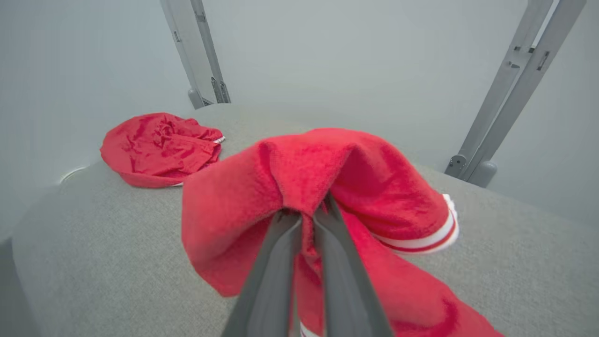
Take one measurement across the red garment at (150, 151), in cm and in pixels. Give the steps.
Real size ≈ 20.0 cm
Endpoints: (103, 159), (218, 140)
Apparent size = √((218 - 103)² + (159 - 140)²) = 117 px
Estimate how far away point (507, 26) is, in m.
0.407
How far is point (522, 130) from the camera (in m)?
0.486
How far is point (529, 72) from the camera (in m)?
0.426
